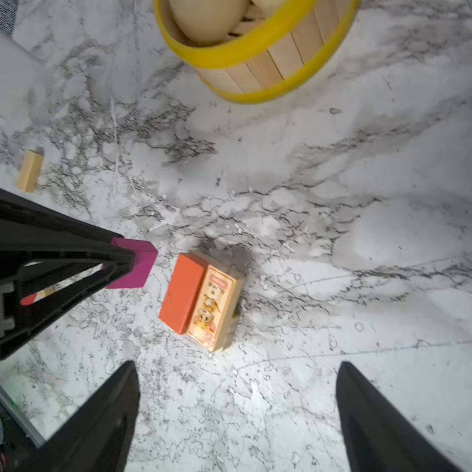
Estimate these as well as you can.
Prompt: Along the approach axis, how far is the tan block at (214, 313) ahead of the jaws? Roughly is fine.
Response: 10 cm

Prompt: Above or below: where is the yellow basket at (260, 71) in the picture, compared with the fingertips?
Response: above

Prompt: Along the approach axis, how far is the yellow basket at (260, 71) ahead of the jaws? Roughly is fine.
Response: 17 cm

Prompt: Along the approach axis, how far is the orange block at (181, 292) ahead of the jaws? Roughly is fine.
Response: 12 cm

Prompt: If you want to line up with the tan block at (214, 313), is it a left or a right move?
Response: left

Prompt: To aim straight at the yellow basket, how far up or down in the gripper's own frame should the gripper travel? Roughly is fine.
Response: 10 cm up

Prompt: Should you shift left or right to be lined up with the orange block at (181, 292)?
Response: left

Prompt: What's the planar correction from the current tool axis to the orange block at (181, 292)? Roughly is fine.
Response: 5 cm to the left and 6 cm down

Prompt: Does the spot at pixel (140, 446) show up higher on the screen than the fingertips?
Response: no

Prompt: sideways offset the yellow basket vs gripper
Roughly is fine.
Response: 2 cm to the right

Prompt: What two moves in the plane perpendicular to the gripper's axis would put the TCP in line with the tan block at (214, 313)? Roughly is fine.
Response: 2 cm to the left and 7 cm down

